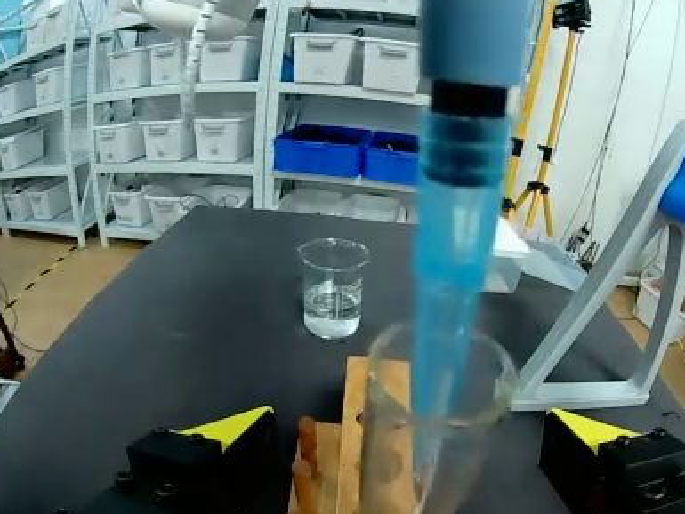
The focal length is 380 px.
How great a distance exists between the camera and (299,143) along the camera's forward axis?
1.662 metres

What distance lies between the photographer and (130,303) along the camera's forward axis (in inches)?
15.62

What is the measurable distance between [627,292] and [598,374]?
2.387 m

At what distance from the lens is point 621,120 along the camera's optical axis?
72.92 inches

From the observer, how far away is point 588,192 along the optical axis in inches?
82.74

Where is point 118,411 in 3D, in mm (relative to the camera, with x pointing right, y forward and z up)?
(-199, 261, -124)

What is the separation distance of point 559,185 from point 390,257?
2114 mm

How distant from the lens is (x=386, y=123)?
7.011 ft

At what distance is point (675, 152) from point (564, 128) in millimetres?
2243

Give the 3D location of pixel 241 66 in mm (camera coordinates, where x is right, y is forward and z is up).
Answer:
(-531, 1631, 924)

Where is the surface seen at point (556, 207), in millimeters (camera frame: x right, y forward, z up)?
(1392, 2181, 354)

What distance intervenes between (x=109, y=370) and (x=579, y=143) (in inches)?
99.84

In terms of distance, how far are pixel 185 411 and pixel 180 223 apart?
40.8cm

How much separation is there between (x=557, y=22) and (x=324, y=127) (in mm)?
1452

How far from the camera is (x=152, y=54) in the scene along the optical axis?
5.322 feet

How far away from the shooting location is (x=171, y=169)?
6.077ft

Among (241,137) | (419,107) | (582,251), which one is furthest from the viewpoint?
(582,251)

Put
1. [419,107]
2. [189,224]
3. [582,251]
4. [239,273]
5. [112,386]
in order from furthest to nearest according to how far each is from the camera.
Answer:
[582,251] > [419,107] > [189,224] > [239,273] > [112,386]

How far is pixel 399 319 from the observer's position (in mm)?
406

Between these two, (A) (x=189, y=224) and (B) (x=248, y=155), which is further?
(B) (x=248, y=155)

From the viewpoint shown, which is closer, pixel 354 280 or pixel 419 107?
pixel 354 280

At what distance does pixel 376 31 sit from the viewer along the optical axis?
1816 millimetres
